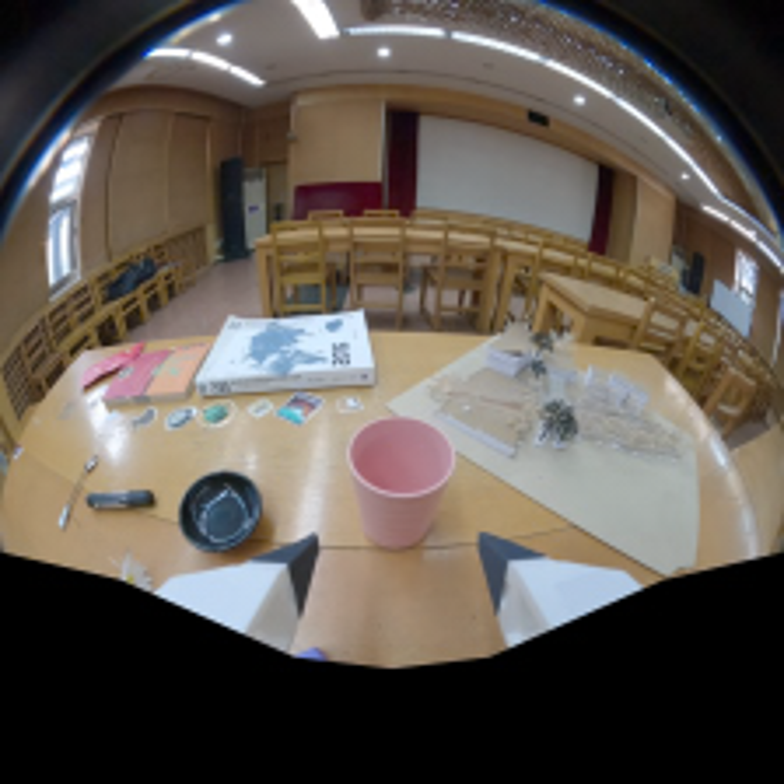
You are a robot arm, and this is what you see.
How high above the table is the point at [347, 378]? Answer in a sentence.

It's 1.7 cm up.

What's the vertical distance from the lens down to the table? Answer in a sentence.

It's 27.2 cm up.

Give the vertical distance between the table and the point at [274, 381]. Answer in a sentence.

It's 2.0 cm up.

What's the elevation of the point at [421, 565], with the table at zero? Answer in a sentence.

It's 0.0 cm up.

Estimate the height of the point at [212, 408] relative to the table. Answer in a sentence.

Its height is 0.0 cm.

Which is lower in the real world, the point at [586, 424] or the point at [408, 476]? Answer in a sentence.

The point at [586, 424] is lower.

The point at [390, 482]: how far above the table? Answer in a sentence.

Its height is 3.3 cm.

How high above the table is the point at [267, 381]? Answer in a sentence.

Its height is 2.1 cm.

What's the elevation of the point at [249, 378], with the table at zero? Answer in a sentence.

Its height is 2.8 cm.

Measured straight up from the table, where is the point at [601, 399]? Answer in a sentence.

It's 2.3 cm up.

